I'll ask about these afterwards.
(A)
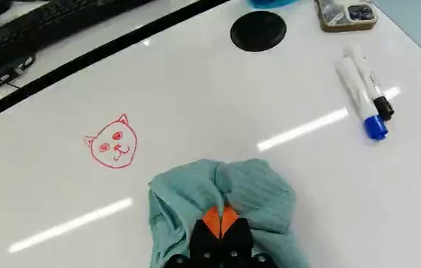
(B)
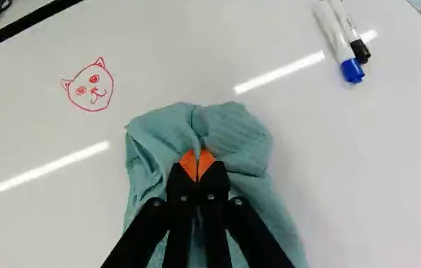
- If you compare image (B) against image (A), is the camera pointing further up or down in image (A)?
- Up.
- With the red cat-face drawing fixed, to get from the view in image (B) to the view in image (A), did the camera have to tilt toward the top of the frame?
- Yes.
